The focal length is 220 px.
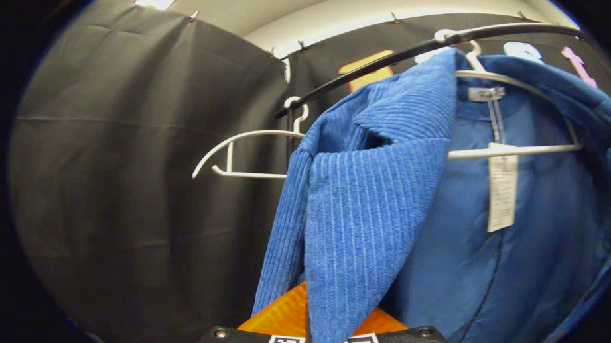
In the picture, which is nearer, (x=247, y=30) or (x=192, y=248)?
(x=192, y=248)

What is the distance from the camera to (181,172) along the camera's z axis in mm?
582

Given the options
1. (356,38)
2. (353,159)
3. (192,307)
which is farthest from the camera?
(356,38)

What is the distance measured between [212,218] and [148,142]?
1.130 ft

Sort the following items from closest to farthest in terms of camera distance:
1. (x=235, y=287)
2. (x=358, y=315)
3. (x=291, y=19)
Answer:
(x=358, y=315) < (x=235, y=287) < (x=291, y=19)

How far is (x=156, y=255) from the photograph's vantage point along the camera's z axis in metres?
0.439

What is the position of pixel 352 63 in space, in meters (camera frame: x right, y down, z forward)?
(0.218, -0.606, 0.895)

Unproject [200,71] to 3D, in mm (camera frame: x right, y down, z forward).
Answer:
(-434, -463, 697)

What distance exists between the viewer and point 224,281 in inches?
22.94

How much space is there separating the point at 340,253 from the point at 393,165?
5.1 cm

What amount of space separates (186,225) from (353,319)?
2.058ft

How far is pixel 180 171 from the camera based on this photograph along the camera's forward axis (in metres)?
0.581

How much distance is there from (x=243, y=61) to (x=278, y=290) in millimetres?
1124

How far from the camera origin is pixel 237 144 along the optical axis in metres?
0.796

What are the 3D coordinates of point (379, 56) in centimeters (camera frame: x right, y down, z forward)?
(32.6, -61.2, 80.6)

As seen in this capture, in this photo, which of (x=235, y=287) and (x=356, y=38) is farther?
(x=356, y=38)

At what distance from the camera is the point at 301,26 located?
86.90 inches

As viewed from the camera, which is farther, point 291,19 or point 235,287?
point 291,19

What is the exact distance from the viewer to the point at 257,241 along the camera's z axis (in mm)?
749

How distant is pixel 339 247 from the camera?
85mm

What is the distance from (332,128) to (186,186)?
1.939ft

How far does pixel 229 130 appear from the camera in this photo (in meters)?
0.779

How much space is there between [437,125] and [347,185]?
6.3cm
